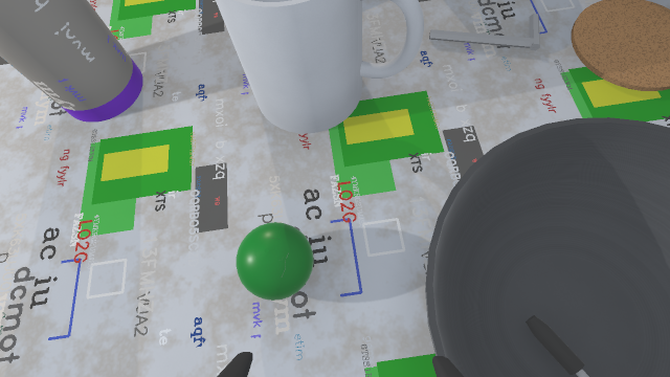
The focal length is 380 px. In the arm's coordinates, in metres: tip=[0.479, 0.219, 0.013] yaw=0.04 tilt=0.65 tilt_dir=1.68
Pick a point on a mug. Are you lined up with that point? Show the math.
Mug: at (310, 57)
Going straight down, the gripper lands at: (348, 358)
Offset right in the image ≈ -0.020 m
Offset up in the image ≈ 0.148 m
Image right, in the arm's axes = (cos(yaw), sin(yaw)) = (cos(0.04), sin(0.04)) = (0.999, 0.040)
Image up, in the arm's axes = (-sin(yaw), cos(yaw)) = (-0.040, 0.999)
Move = offset right · image right + offset up · image up = -0.020 · (0.999, 0.040) + 0.148 · (-0.040, 0.999) = (-0.026, 0.147) m
New position = tip + move = (0.479, 0.219) + (-0.026, 0.147) = (0.453, 0.366) m
Length of the move = √((-0.026)² + 0.147²) = 0.149 m
Lined up (within 0.02 m)? 0.149 ≥ 0.02, so no
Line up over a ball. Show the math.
Ball: at (274, 261)
Going straight down, the gripper lands at: (348, 358)
Offset right in the image ≈ -0.037 m
Offset up in the image ≈ 0.045 m
Image right, in the arm's axes = (cos(yaw), sin(yaw)) = (cos(0.04), sin(0.04)) = (0.999, 0.040)
Image up, in the arm's axes = (-sin(yaw), cos(yaw)) = (-0.040, 0.999)
Move = offset right · image right + offset up · image up = -0.037 · (0.999, 0.040) + 0.045 · (-0.040, 0.999) = (-0.039, 0.043) m
New position = tip + move = (0.479, 0.219) + (-0.039, 0.043) = (0.440, 0.262) m
Length of the move = √((-0.039)² + 0.043²) = 0.058 m
Already lined up (within 0.02 m)? 0.058 ≥ 0.02, so no
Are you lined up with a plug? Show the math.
Plug: at (556, 347)
Going straight down, the gripper lands at: (348, 358)
Offset right in the image ≈ 0.105 m
Offset up in the image ≈ 0.008 m
Image right, in the arm's axes = (cos(yaw), sin(yaw)) = (cos(0.04), sin(0.04)) = (0.999, 0.040)
Image up, in the arm's axes = (-sin(yaw), cos(yaw)) = (-0.040, 0.999)
Move = offset right · image right + offset up · image up = 0.105 · (0.999, 0.040) + 0.008 · (-0.040, 0.999) = (0.105, 0.012) m
New position = tip + move = (0.479, 0.219) + (0.105, 0.012) = (0.584, 0.231) m
Length of the move = √(0.105² + 0.012²) = 0.106 m
Lined up (within 0.02 m)? 0.106 ≥ 0.02, so no
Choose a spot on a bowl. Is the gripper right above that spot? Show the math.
Bowl: at (557, 252)
Going straight down, the gripper lands at: (348, 358)
Offset right in the image ≈ 0.121 m
Offset up in the image ≈ 0.059 m
Image right, in the arm's axes = (cos(yaw), sin(yaw)) = (cos(0.04), sin(0.04)) = (0.999, 0.040)
Image up, in the arm's axes = (-sin(yaw), cos(yaw)) = (-0.040, 0.999)
Move = offset right · image right + offset up · image up = 0.121 · (0.999, 0.040) + 0.059 · (-0.040, 0.999) = (0.119, 0.064) m
New position = tip + move = (0.479, 0.219) + (0.119, 0.064) = (0.598, 0.283) m
Length of the move = √(0.119² + 0.064²) = 0.135 m
Lined up (within 0.02 m)? 0.135 ≥ 0.02, so no
